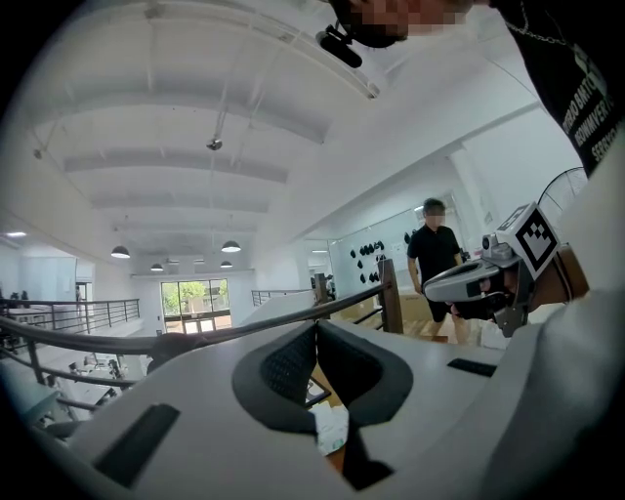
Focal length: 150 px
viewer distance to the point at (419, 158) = 115.8 cm
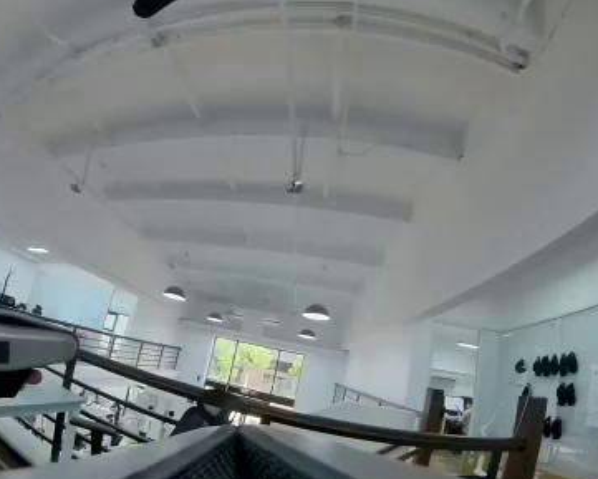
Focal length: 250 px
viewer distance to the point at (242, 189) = 395.0 cm
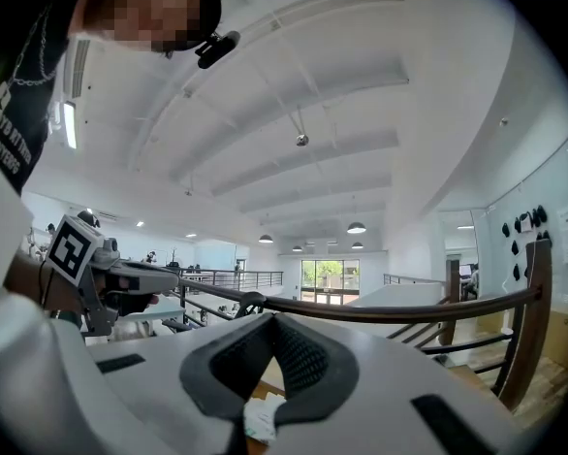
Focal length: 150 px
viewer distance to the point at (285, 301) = 79.7 cm
